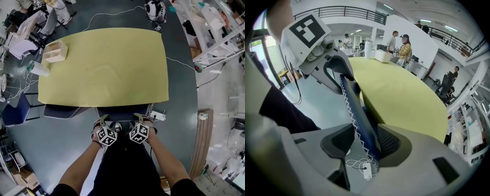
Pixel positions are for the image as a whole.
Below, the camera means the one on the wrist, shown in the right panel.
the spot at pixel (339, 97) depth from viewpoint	123 cm
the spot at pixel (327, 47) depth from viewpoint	10 cm
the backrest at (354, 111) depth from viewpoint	11 cm
